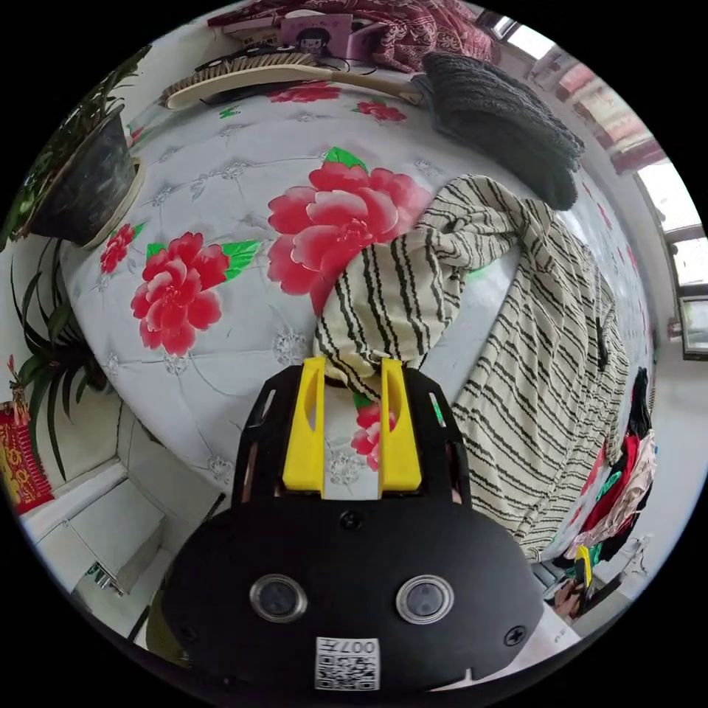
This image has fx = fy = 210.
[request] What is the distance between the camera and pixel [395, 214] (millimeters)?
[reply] 146 mm
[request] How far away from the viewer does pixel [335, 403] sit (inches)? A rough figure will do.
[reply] 5 in
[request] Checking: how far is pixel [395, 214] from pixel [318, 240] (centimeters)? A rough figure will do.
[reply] 7 cm
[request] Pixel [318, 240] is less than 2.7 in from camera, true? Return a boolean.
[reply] false
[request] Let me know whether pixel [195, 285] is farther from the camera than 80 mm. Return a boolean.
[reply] true
